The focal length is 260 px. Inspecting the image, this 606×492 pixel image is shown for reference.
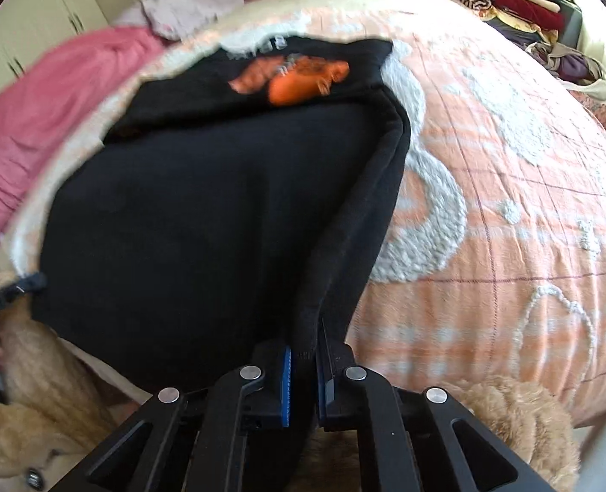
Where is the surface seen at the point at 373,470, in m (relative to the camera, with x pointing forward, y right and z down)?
(0.040, 0.016, 0.049)

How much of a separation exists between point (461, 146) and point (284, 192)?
0.14 m

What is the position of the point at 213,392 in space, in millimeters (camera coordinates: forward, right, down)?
(65, -26, 42)

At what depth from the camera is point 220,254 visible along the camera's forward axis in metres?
0.15

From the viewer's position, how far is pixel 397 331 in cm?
12.5

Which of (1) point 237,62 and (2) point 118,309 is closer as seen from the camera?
(2) point 118,309

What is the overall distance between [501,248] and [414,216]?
0.06 m

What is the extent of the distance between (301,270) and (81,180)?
0.956 feet

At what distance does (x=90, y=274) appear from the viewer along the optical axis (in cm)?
15.4

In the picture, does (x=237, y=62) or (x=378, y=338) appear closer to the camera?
(x=378, y=338)

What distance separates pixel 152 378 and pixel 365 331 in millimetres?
130

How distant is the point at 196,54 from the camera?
434mm

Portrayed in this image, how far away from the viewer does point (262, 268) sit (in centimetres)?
14.1

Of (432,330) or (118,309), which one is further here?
(118,309)

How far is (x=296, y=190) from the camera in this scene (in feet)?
0.52

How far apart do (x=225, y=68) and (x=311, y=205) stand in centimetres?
28.1

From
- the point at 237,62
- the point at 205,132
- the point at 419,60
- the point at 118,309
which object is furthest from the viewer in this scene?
the point at 237,62

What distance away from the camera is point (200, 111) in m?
0.22

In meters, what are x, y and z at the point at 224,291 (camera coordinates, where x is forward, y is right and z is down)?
(0.141, -0.044, 0.025)

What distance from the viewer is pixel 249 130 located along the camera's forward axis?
0.20m

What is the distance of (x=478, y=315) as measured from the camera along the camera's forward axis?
0.11m

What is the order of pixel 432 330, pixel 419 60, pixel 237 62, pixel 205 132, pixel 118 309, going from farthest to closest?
pixel 237 62 > pixel 419 60 > pixel 205 132 > pixel 118 309 > pixel 432 330

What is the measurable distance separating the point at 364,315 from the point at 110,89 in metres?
0.91
